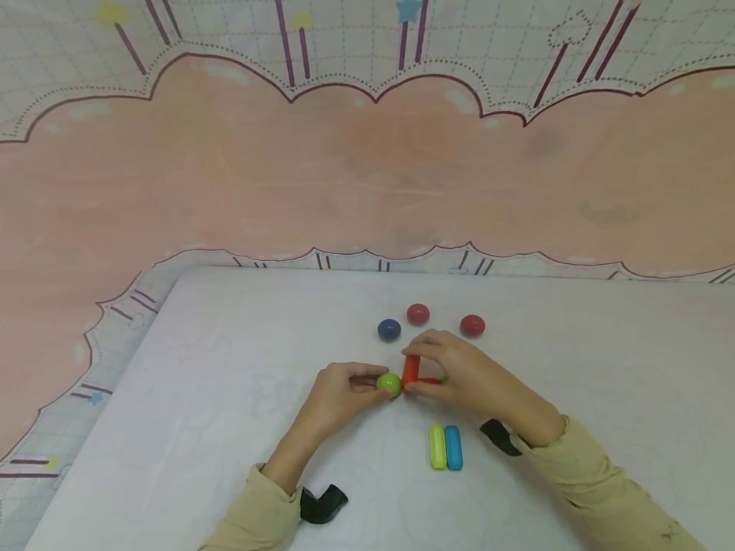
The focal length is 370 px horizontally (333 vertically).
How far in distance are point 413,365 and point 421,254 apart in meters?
0.20

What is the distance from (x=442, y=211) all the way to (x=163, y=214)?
0.38 m

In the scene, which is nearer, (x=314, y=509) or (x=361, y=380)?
(x=314, y=509)

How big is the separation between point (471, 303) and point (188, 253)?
488 millimetres

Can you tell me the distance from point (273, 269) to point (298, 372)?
0.23 m

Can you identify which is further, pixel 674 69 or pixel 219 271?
pixel 219 271

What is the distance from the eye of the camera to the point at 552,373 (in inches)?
19.93

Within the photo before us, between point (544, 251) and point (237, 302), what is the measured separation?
0.50 metres

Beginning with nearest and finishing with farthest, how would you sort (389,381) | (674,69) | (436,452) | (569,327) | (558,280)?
(674,69), (436,452), (389,381), (569,327), (558,280)

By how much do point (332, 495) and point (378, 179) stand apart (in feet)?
1.32

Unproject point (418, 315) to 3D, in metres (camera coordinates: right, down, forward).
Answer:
(0.077, 0.067, 0.556)

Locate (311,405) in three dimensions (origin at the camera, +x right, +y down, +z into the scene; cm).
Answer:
(-6.2, 16.0, 40.5)

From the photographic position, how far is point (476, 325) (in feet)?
1.77

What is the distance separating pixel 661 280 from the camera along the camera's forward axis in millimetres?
597

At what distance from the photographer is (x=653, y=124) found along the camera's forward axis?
377 mm

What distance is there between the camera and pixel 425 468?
43.3 cm

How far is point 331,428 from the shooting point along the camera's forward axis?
1.290ft

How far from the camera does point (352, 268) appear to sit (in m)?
0.65

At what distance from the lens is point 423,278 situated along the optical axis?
25.04 inches

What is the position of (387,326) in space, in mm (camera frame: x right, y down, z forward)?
(30, 84, 543)

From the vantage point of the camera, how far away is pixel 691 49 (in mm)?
321

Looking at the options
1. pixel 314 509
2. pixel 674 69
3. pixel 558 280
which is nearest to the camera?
pixel 674 69

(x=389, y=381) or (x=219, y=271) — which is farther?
(x=219, y=271)
